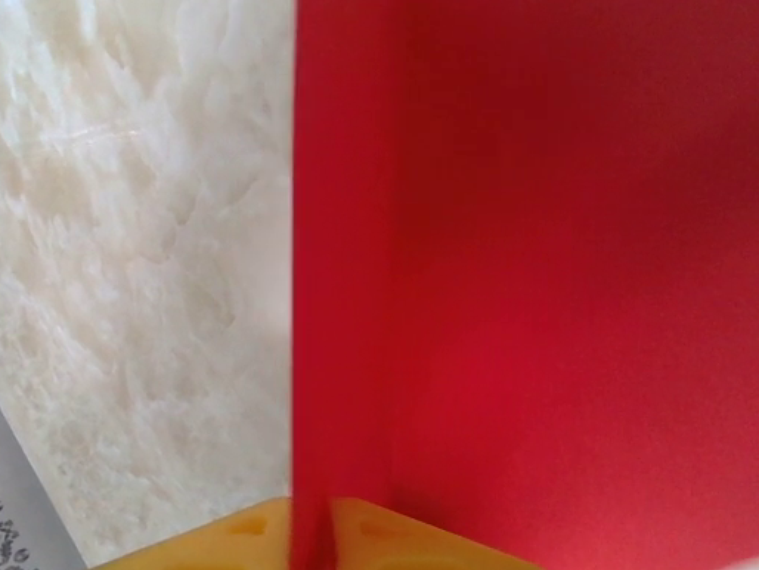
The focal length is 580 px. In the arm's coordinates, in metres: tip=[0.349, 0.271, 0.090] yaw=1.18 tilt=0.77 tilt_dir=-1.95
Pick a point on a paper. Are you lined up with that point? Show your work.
Paper: pixel (548, 269)
Spot straight below the gripper: (517, 358)
Error right in the picture ≈ 0.002 m
Error up in the picture ≈ 0.024 m
Picture right, in the arm's axes = (cos(yaw), sin(yaw)) = (cos(1.18), sin(1.18)) = (0.381, 0.925)
Picture up, in the arm's axes = (-sin(yaw), cos(yaw)) = (-0.925, 0.381)
Move = error right × picture right + error up × picture up = 0.002 × (0.381, 0.925) + 0.024 × (-0.925, 0.381) = (-0.021, 0.011) m
Target = tip + move = (0.349, 0.271) + (-0.021, 0.011) = (0.328, 0.282) m
Length of the move = √((-0.021)² + 0.011²) = 0.024 m
Lined up (within 0.02 m)? 0.024 ≥ 0.02, so no
